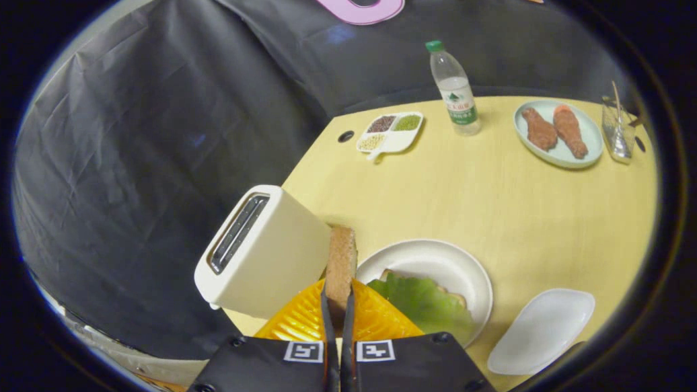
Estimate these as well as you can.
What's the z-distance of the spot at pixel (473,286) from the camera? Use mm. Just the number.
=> 216
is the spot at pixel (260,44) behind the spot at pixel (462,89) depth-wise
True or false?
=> True.
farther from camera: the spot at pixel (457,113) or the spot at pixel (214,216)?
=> spot at pixel (214,216)
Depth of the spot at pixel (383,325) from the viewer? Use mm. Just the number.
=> 85
